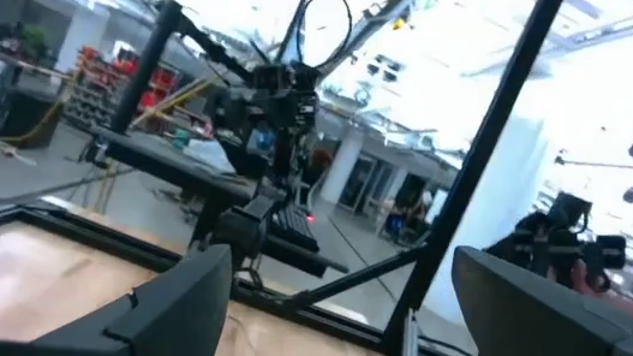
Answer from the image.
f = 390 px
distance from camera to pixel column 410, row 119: 4.90 m
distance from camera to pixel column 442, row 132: 4.89 m
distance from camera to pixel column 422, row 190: 4.88 m
